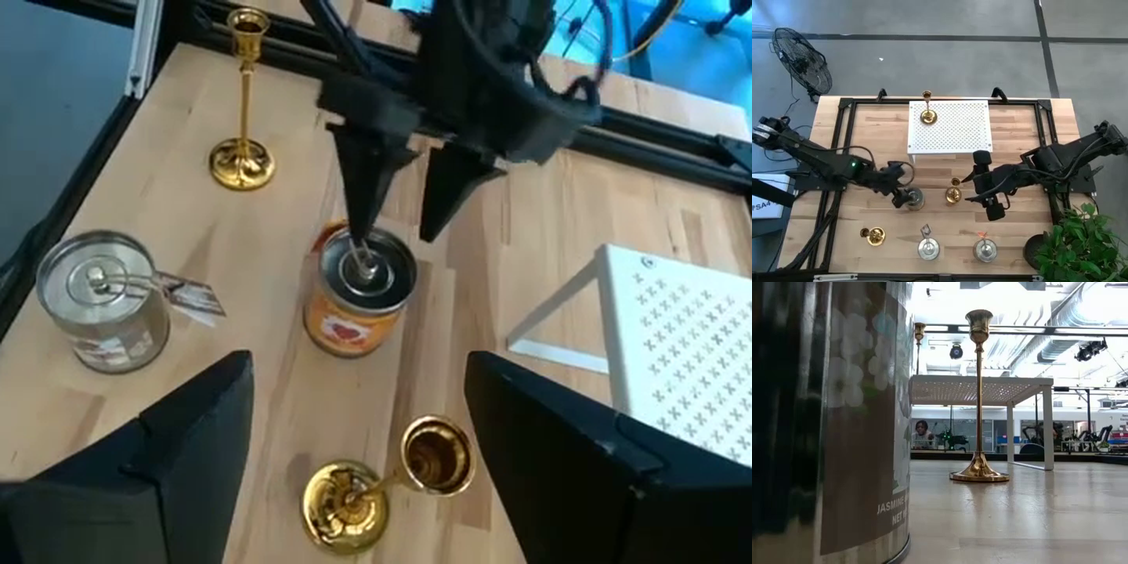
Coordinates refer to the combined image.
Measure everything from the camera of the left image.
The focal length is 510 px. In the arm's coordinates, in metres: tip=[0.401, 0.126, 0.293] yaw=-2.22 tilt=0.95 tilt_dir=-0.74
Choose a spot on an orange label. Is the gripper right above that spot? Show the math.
Orange label: at (346, 330)
Spot straight below the gripper: (286, 538)
Error right in the image ≈ 0.037 m
Error up in the image ≈ 0.138 m
Image right, in the arm's axes = (cos(yaw), sin(yaw)) = (cos(-2.22), sin(-2.22)) = (-0.605, -0.797)
Image up, in the arm's axes = (-sin(yaw), cos(yaw)) = (0.797, -0.605)
Move = error right × image right + error up × image up = 0.037 × (-0.605, -0.797) + 0.138 × (0.797, -0.605) = (0.088, -0.113) m
Target = tip + move = (0.401, 0.126) + (0.088, -0.113) = (0.489, 0.013) m
Distance to move = √(0.088² + (-0.113)²) = 0.143 m
Lined up (within 0.02 m)? 0.143 ≥ 0.02, so no
